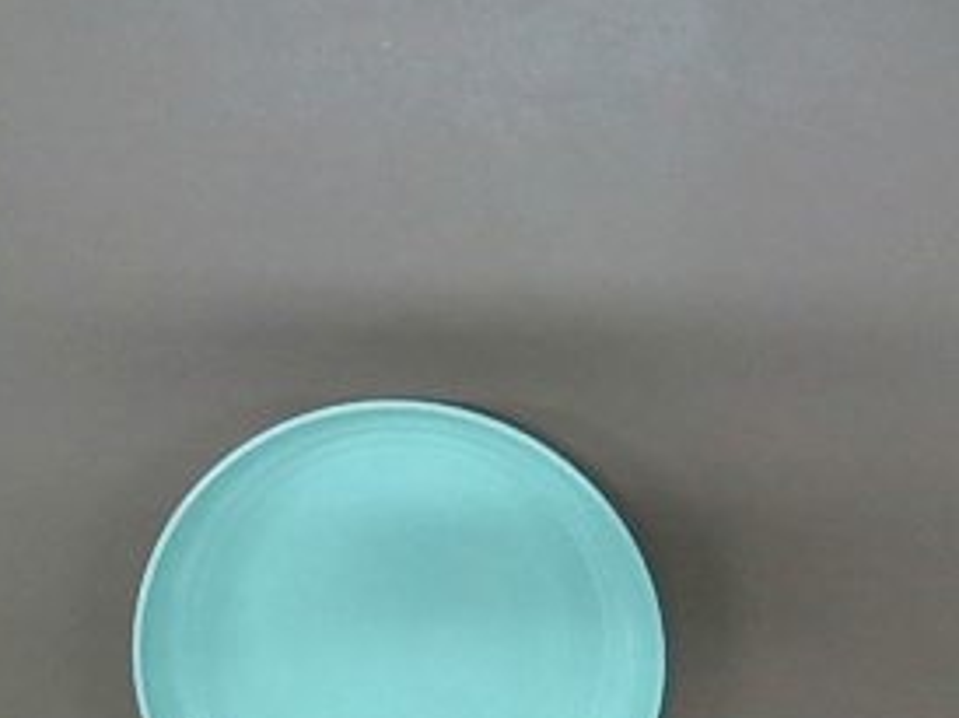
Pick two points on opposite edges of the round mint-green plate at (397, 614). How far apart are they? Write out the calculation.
Real size ≈ 19.7 cm
Opposite edges: (134, 654), (663, 654)
Size in the image = 663 - 134 = 529 px
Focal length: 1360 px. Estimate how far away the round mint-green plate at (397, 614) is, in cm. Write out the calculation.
Depth = focal length × real size / size in the image = 1360 × 19.7 / 529 = 50.6 cm
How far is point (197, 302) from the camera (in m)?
0.516
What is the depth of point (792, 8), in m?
0.499
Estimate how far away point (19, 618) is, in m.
0.530
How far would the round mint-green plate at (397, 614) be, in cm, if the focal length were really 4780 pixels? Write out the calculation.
Depth = focal length × real size / size in the image = 4780 × 19.7 / 529 = 178.0 cm
